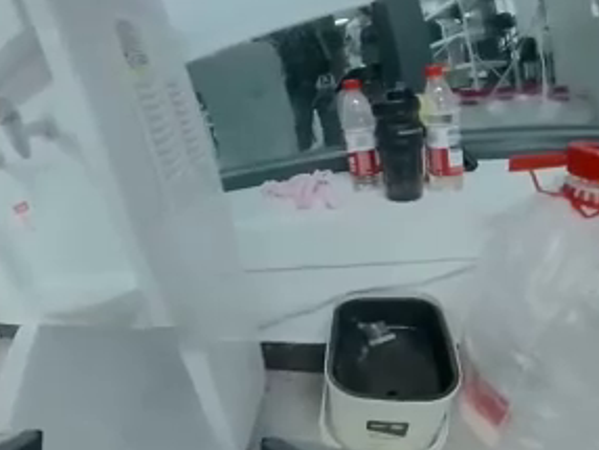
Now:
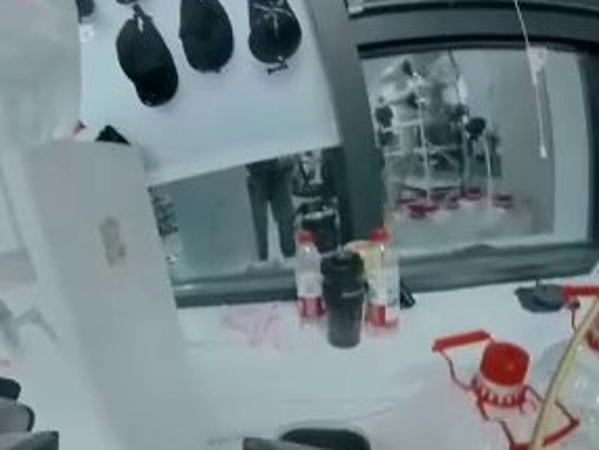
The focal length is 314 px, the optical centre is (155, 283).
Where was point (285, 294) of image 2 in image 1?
[335, 162]
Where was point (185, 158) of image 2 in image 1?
[214, 31]
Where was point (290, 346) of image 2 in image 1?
[343, 204]
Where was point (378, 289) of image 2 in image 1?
[437, 131]
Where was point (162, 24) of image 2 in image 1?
out of view
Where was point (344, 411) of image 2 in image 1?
[409, 275]
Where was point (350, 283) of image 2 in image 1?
[406, 120]
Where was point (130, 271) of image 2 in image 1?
[156, 84]
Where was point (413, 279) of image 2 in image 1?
[473, 144]
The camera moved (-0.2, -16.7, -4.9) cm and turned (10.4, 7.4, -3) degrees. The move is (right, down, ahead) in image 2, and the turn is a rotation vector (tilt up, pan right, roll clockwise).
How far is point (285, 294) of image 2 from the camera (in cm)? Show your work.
Match in image 1: (335, 162)
Lens distortion: too large to triangulate
Depth by eye ≈ 84.2 cm
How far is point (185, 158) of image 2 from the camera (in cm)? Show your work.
Match in image 1: (214, 31)
Lens distortion: too large to triangulate
Depth by eye ≈ 88.2 cm
